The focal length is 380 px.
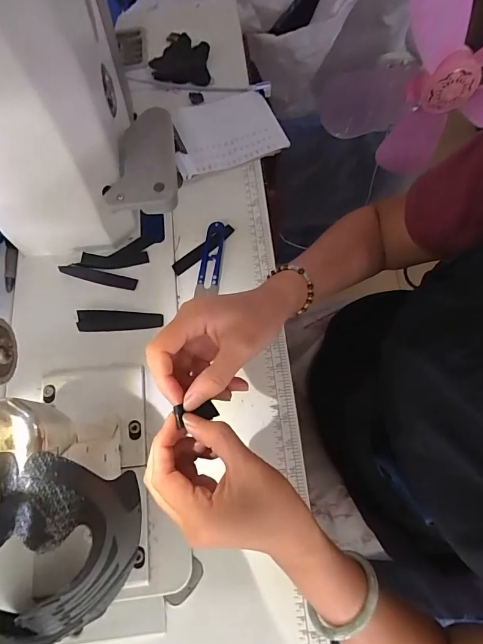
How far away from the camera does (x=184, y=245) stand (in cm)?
45.3

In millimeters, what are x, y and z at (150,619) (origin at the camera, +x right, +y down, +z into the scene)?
(-81, 265, 337)

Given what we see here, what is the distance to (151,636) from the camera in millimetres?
334

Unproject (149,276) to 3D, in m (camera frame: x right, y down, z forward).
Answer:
(-0.106, -0.052, 0.436)

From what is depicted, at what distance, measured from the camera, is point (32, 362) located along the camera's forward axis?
389mm

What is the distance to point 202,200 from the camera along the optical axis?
0.523 m

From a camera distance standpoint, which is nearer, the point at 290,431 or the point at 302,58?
the point at 290,431

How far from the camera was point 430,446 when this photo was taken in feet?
0.937

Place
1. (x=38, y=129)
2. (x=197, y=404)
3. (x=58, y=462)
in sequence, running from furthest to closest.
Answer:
1. (x=38, y=129)
2. (x=197, y=404)
3. (x=58, y=462)

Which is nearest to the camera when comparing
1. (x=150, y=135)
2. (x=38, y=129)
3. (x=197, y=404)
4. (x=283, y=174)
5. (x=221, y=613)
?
(x=197, y=404)

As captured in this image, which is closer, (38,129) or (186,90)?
(38,129)

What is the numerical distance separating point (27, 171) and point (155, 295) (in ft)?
0.548

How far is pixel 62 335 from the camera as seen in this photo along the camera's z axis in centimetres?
40.1

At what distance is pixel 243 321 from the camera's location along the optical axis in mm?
274

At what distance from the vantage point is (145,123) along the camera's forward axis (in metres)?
0.385

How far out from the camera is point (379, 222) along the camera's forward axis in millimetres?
401

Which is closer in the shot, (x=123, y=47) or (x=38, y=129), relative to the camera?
(x=38, y=129)

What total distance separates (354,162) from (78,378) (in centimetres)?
65.2

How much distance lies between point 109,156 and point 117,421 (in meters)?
0.252

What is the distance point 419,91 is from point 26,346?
0.550 m

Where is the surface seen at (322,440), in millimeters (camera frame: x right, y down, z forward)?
(116, 169, 541)

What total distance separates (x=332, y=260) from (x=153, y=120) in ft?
0.762

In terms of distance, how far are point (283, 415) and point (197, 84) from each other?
448 mm
